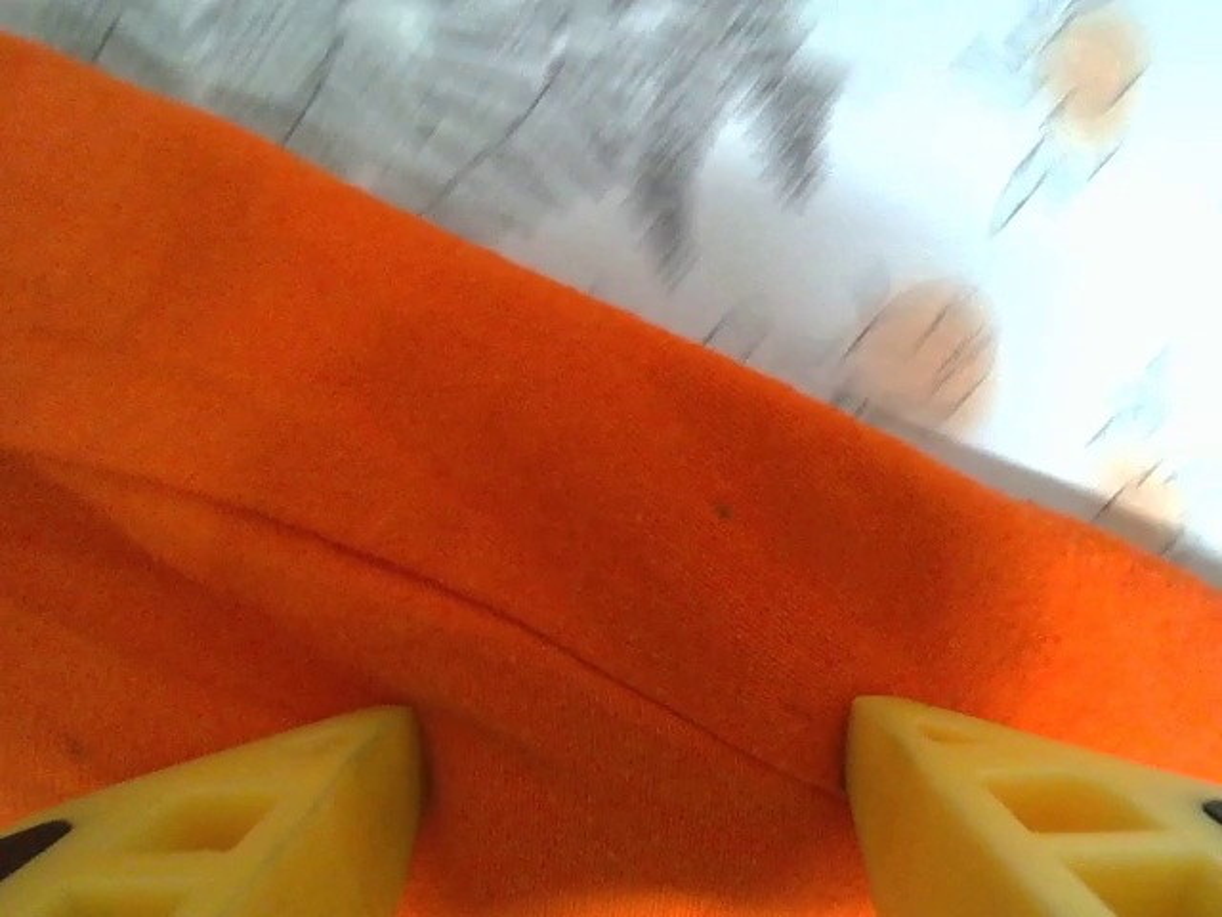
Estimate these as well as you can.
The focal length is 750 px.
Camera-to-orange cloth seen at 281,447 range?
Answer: ~0.086 m
